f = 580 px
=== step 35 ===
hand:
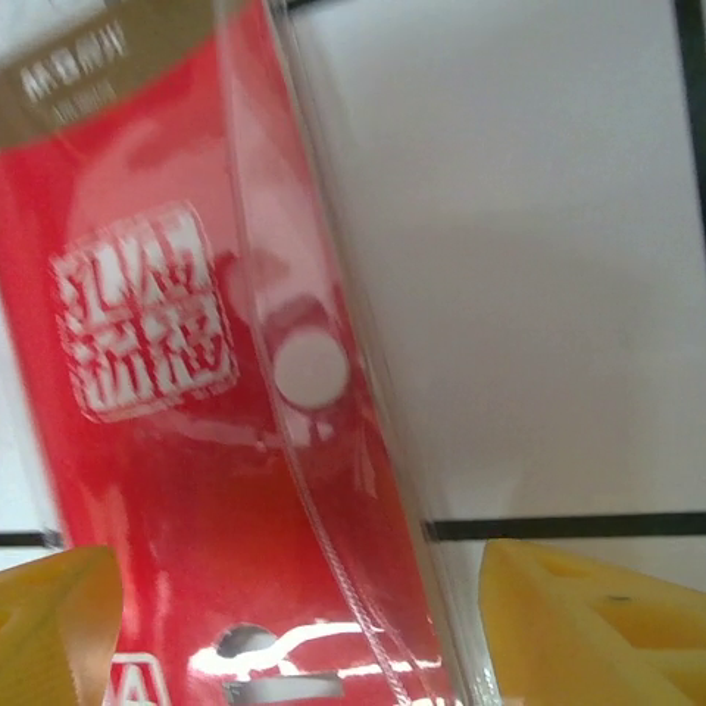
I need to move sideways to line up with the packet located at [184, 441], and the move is 0.9 inches left.
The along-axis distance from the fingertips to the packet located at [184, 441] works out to 1.0 inches.
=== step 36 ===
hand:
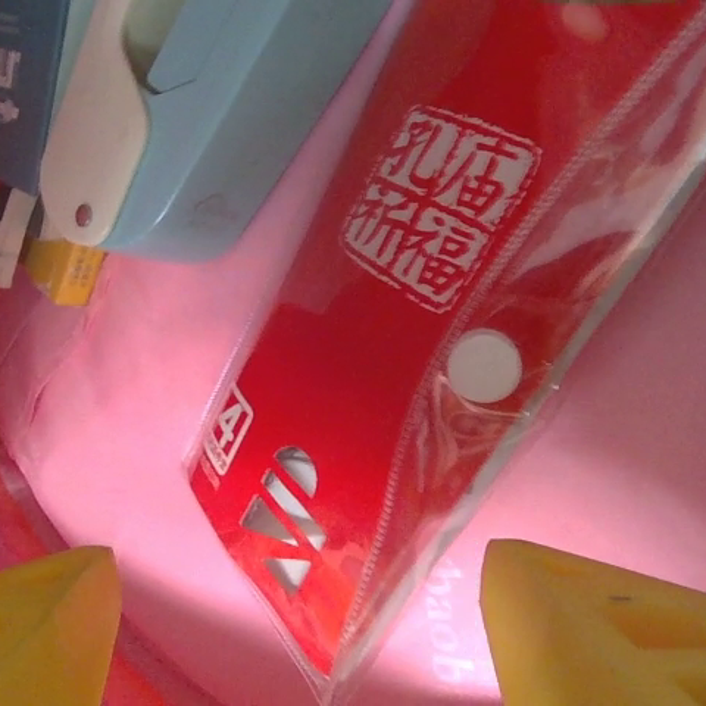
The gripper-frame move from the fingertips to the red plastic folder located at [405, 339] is 0.9 inches right, 0.8 inches up and 1.8 inches forward.
